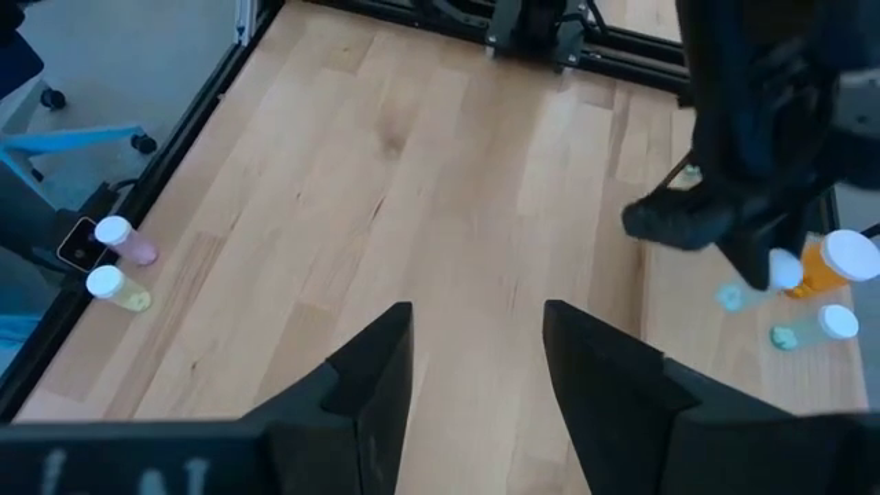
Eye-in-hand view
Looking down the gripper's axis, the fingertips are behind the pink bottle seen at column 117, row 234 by 27.3 cm.
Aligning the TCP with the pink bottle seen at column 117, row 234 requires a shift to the left.
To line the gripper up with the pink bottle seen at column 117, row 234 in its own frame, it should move 29.9 cm to the left and 7.7 cm down.
